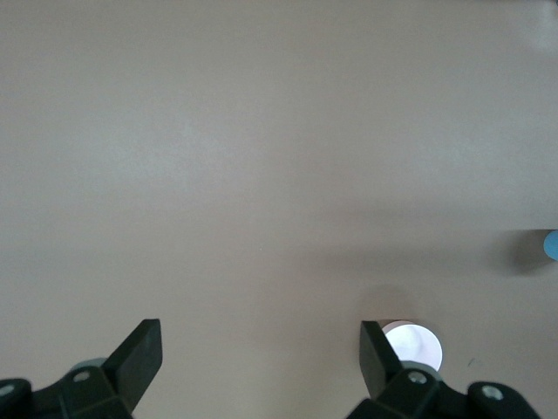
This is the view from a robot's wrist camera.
### Could you tell me how far apart the spot at [456, 290] and the spot at [258, 61] really are?
(A) 966 mm
(B) 551 mm
B

### From where this photo was taken, how far away is the spot at [414, 180]?
(A) 608 mm
(B) 2924 mm
(C) 1334 mm
(D) 6410 mm
A

### Determine whether the spot at [260, 261] is positioned at a distance of less than 970 mm from the camera.
(A) Yes
(B) No
A

### Does the spot at [456, 290] lie beyond 400 mm of the camera?
(A) Yes
(B) No
A

### Need depth of the spot at [282, 260] from the camera.
(A) 2445 mm
(B) 4838 mm
(C) 625 mm
(D) 1236 mm
C

### How far does the spot at [253, 342] lie from the point of view of this shot?
(A) 403 mm
(B) 642 mm
B

